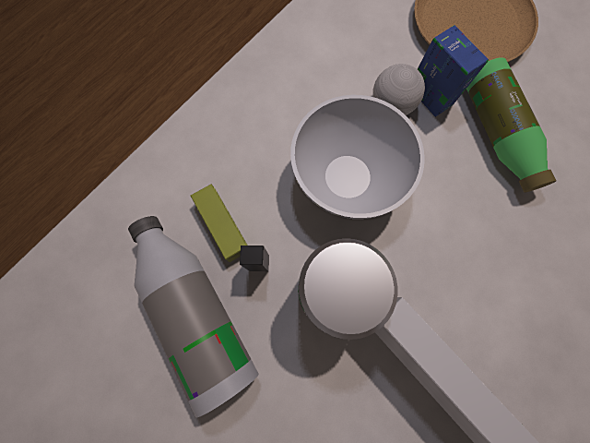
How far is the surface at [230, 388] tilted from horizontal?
24 degrees
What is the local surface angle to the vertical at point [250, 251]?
89 degrees
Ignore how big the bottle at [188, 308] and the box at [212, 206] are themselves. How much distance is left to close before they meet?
2 cm
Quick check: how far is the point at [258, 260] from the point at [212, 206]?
9 cm
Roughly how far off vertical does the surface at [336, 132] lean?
36 degrees
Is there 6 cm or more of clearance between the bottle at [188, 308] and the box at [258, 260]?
no
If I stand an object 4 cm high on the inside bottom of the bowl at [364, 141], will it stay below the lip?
yes
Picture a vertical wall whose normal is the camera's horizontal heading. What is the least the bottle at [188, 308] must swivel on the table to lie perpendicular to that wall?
30 degrees
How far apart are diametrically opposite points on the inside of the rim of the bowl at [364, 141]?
12 cm
